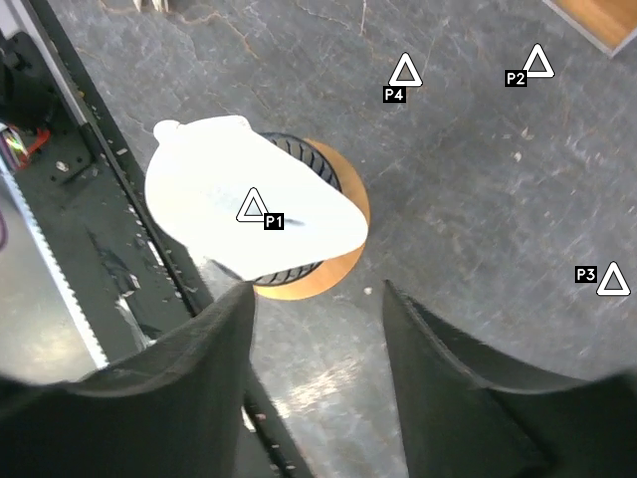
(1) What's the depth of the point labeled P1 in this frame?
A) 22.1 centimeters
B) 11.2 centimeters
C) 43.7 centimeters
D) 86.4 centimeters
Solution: A) 22.1 centimeters
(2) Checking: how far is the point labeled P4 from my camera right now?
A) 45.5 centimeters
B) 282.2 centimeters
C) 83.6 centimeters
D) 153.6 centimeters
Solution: A) 45.5 centimeters
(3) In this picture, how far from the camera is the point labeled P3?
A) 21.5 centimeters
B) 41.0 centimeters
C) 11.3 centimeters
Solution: B) 41.0 centimeters
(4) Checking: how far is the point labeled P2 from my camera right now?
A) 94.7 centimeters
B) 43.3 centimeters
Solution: B) 43.3 centimeters
